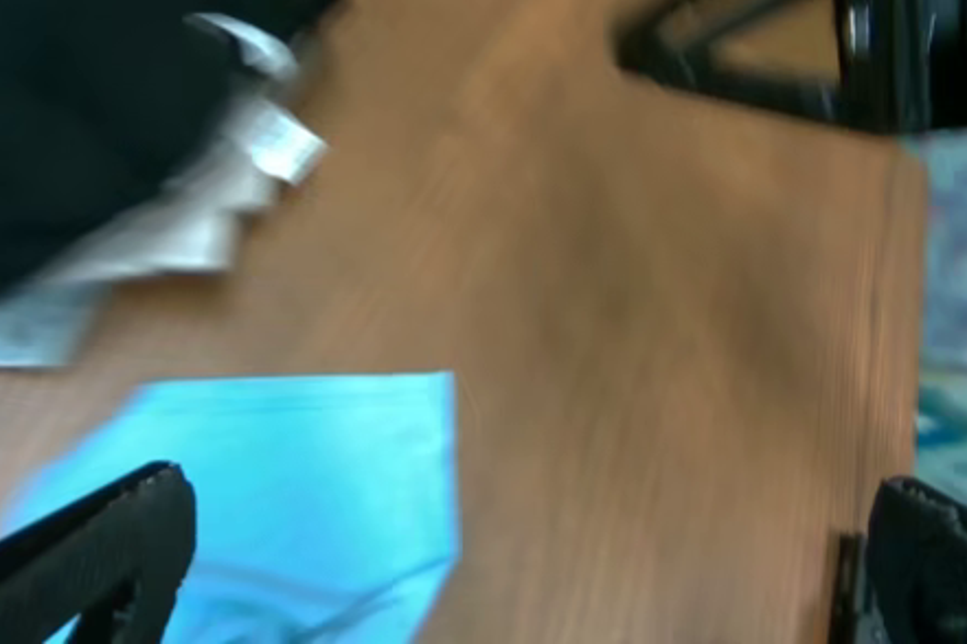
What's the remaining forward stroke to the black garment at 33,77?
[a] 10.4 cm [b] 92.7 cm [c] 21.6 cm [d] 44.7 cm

[c] 21.6 cm

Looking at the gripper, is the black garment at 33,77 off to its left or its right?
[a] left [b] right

[a] left

